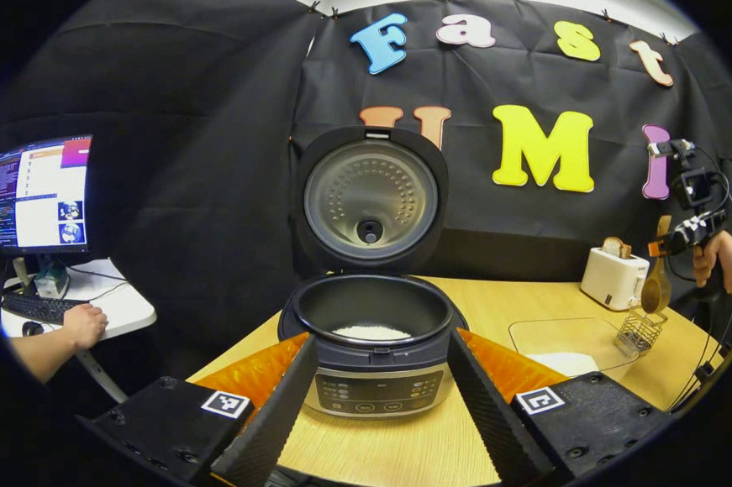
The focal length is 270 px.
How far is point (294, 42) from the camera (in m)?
0.830
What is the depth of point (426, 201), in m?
0.381
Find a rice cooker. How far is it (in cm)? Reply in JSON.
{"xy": [389, 376], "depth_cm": 19.1}
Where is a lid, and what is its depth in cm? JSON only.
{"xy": [371, 198], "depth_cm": 38.5}
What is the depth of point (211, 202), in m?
0.761
